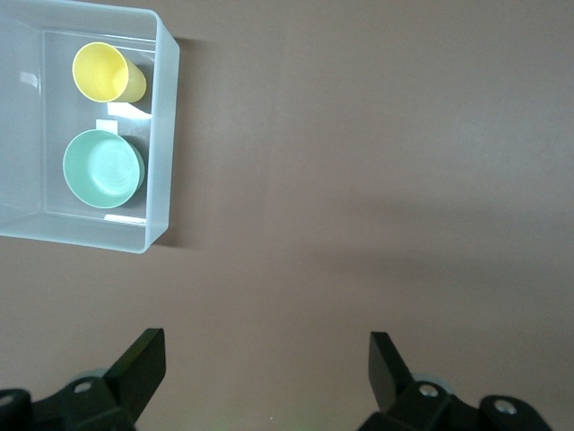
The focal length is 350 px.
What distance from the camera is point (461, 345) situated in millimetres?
605

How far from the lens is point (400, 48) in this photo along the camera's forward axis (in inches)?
20.62

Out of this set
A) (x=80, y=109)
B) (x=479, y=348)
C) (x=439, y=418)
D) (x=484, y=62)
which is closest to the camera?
(x=439, y=418)

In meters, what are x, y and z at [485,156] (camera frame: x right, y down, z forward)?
(0.310, -0.099, 0.547)

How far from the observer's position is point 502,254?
0.57 meters

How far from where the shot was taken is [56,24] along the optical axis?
0.52 meters

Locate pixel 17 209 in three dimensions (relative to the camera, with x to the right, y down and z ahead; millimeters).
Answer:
(-431, -15, 544)

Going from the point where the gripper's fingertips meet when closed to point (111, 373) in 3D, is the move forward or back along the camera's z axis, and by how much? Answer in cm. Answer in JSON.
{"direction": "back", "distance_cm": 4.8}

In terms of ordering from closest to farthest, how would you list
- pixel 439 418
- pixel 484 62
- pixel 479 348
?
pixel 439 418, pixel 484 62, pixel 479 348

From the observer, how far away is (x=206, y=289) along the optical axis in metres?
0.60

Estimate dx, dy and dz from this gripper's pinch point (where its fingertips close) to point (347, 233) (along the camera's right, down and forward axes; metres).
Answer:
(0.106, -0.040, 0.412)

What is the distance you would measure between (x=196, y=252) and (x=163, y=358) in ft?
1.49

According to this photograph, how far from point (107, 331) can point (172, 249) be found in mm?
202

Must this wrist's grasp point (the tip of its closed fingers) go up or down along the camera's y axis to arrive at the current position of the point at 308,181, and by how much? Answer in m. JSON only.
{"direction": "up", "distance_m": 0.123}

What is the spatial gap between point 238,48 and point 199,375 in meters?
0.56

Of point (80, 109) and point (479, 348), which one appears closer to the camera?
point (80, 109)

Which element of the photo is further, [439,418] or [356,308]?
[356,308]

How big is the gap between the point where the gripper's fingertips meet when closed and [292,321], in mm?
458

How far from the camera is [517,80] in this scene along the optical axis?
0.53 metres

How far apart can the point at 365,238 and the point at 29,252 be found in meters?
0.58

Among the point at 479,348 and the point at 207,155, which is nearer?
the point at 207,155

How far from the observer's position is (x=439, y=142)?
54.5cm

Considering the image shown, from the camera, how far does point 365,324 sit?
1.980 ft

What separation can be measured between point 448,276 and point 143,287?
0.53 meters

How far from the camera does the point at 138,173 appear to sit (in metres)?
0.54

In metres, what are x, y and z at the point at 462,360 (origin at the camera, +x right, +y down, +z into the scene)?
(0.305, 0.250, 0.610)
